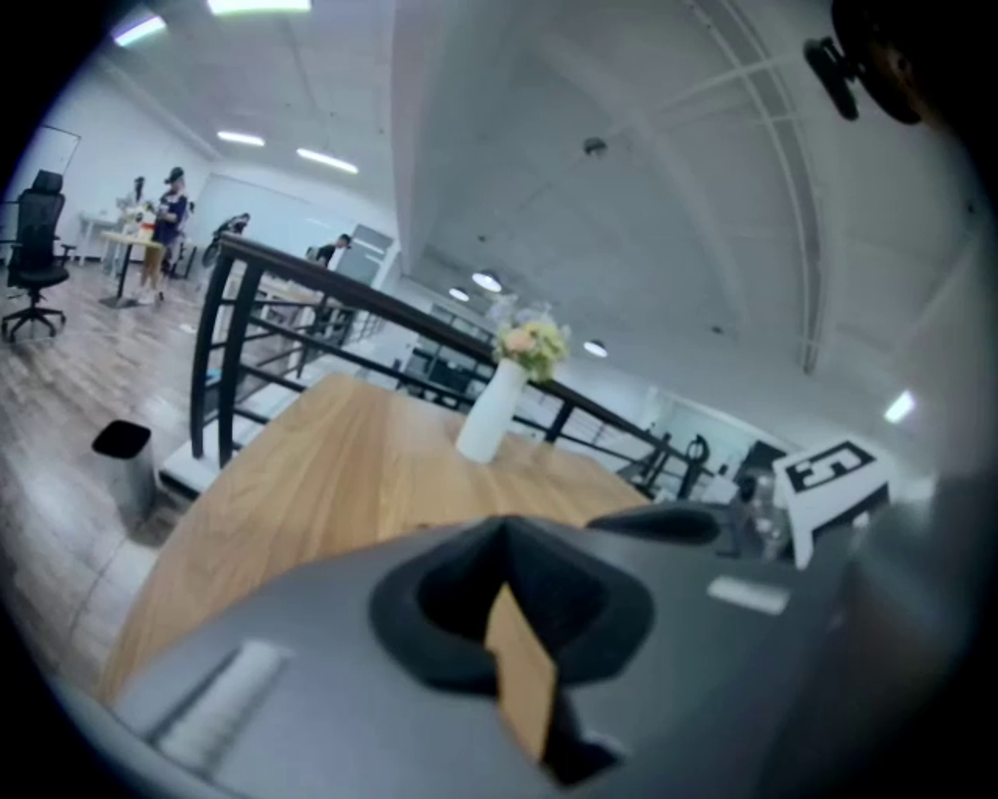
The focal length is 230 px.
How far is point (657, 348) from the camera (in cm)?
497.9
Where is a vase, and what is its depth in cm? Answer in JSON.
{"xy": [484, 431], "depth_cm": 51.3}
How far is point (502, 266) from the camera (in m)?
4.769
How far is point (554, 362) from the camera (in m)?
0.516
